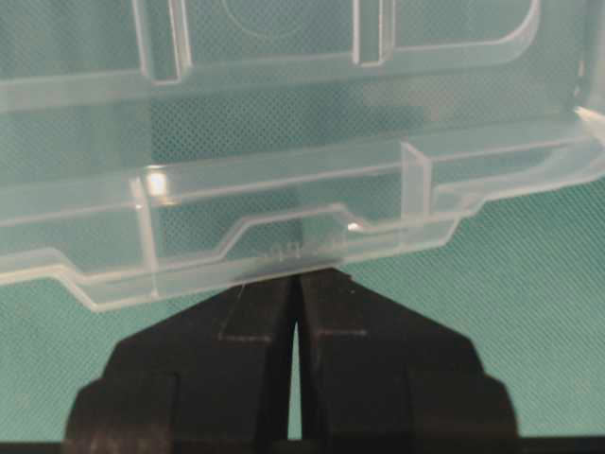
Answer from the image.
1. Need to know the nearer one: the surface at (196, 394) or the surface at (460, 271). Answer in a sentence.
The surface at (196, 394) is closer.
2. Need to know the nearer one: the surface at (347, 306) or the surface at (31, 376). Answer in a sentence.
The surface at (347, 306) is closer.
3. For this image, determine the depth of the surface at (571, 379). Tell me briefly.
Looks like 20.3 centimetres.
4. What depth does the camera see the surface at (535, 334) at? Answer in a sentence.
I'd say 19.7 centimetres.
